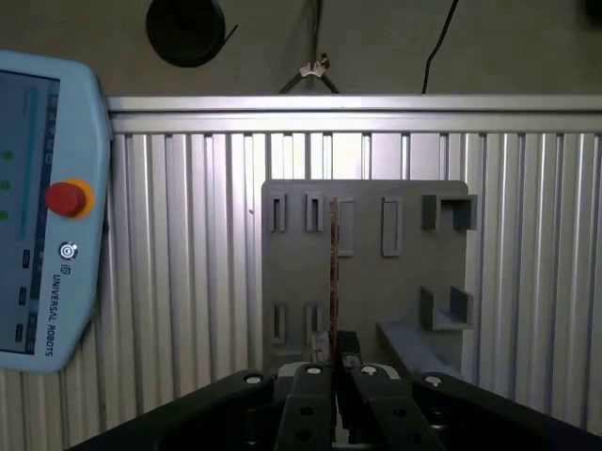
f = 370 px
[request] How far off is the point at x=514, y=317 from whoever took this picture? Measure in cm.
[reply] I'd estimate 38.8 cm.
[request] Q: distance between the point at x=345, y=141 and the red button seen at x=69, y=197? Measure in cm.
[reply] That's roughly 25.9 cm.
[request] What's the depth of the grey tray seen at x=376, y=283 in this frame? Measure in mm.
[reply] The grey tray seen at x=376, y=283 sits about 375 mm away.
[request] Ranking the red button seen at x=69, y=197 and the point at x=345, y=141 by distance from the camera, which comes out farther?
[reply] That would be the point at x=345, y=141.
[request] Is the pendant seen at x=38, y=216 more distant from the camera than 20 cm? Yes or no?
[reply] Yes
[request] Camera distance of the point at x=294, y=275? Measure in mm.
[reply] It's roughly 373 mm from the lens.
